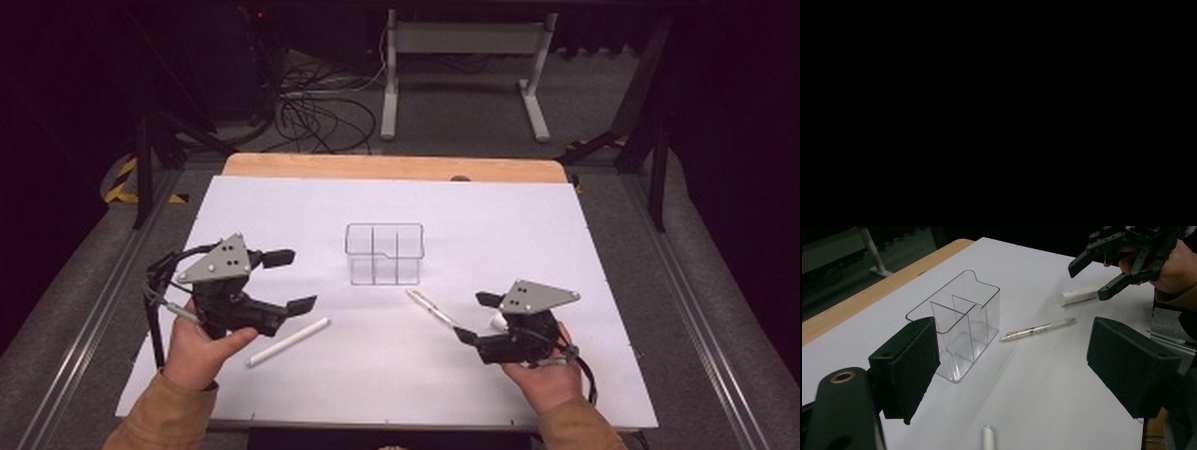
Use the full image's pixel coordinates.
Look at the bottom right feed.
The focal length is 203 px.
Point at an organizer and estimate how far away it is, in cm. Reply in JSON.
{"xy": [957, 325], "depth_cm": 22.7}
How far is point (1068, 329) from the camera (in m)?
0.361
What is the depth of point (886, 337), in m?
0.351
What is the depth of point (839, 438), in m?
0.046
